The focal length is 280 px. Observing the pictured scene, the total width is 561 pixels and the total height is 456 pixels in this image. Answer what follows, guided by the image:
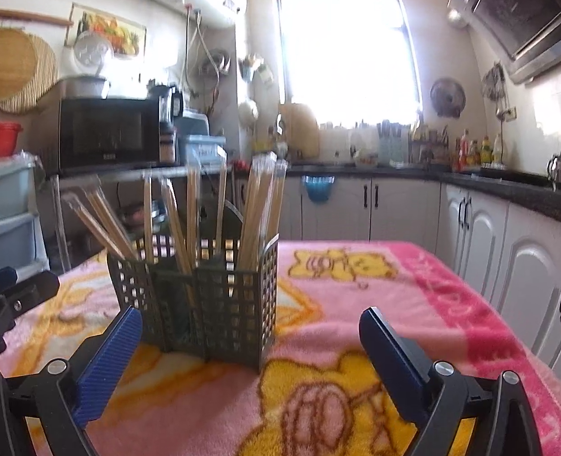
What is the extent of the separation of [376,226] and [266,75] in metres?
1.509

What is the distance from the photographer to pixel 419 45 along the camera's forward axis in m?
1.621

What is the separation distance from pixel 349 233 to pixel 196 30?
1727mm

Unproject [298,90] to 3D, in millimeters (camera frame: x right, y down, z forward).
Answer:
(175, -1161, 2124)

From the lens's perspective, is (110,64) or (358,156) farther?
(358,156)

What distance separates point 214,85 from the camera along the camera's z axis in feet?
5.979

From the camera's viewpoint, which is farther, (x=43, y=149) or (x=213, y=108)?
(x=213, y=108)

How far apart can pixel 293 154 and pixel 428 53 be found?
1.435 m

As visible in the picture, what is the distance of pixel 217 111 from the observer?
1929mm

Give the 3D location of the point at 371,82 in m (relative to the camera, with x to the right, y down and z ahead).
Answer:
(0.759, -1.164, 1.912)

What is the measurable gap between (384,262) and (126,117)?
939 mm

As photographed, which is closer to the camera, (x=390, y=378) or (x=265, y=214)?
(x=390, y=378)

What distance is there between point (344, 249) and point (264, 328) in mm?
412

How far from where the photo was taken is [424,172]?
136.3cm

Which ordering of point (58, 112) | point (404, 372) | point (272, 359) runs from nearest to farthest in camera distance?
1. point (404, 372)
2. point (272, 359)
3. point (58, 112)

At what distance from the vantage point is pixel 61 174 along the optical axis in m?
0.672

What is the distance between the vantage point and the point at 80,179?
71.9cm

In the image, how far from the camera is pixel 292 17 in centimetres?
200.0

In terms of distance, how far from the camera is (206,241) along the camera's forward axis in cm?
30.9

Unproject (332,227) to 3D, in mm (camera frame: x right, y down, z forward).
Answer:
(305, -6, 1596)

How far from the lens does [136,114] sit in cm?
84.7

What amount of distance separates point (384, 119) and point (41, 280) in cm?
218.1

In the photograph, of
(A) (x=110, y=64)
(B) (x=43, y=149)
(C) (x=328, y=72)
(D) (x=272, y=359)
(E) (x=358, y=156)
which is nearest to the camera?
(D) (x=272, y=359)
